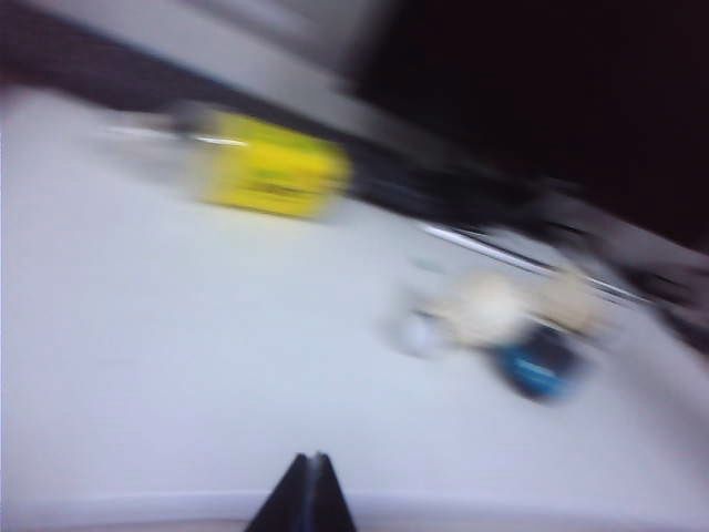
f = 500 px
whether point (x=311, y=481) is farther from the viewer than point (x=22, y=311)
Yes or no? no
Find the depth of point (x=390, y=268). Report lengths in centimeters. 42.1 cm, roughly.
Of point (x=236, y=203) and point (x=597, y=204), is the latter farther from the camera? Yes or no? yes
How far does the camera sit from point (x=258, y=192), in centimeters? Estimated at 36.6 cm.
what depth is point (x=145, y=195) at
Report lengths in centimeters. I'd estimate 33.8 cm.
